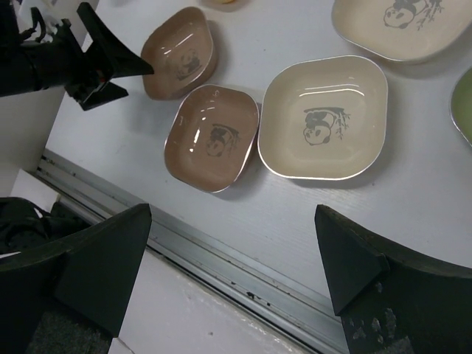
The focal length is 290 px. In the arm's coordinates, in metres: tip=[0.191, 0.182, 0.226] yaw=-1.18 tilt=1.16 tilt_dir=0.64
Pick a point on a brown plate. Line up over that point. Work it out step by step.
Brown plate: pixel (209, 144)
Going straight down, the gripper lands at: (333, 228)
Error right in the image ≈ -0.173 m
Error up in the image ≈ 0.127 m
Image right, in the arm's axes = (cos(yaw), sin(yaw)) = (cos(-1.18), sin(-1.18)) = (0.381, -0.925)
Image up, in the arm's axes = (-sin(yaw), cos(yaw)) = (0.925, 0.381)
Move = error right × image right + error up × image up = -0.173 × (0.381, -0.925) + 0.127 × (0.925, 0.381) = (0.052, 0.208) m
Goal = tip + move = (0.191, 0.182) + (0.052, 0.208) = (0.243, 0.390) m
Length of the move = √(0.052² + 0.208²) = 0.214 m
Lined up before moving (within 0.02 m)? 0.214 ≥ 0.02, so no
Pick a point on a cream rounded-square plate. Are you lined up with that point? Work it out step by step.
Cream rounded-square plate: pixel (323, 117)
Going straight down, the gripper lands at: (333, 228)
Error right in the image ≈ -0.002 m
Error up in the image ≈ 0.135 m
Image right, in the arm's axes = (cos(yaw), sin(yaw)) = (cos(-1.18), sin(-1.18)) = (0.381, -0.925)
Image up, in the arm's axes = (-sin(yaw), cos(yaw)) = (0.925, 0.381)
Move = error right × image right + error up × image up = -0.002 × (0.381, -0.925) + 0.135 × (0.925, 0.381) = (0.124, 0.053) m
Goal = tip + move = (0.191, 0.182) + (0.124, 0.053) = (0.315, 0.235) m
Length of the move = √(0.124² + 0.053²) = 0.135 m
Lined up (within 0.02 m)? 0.135 ≥ 0.02, so no
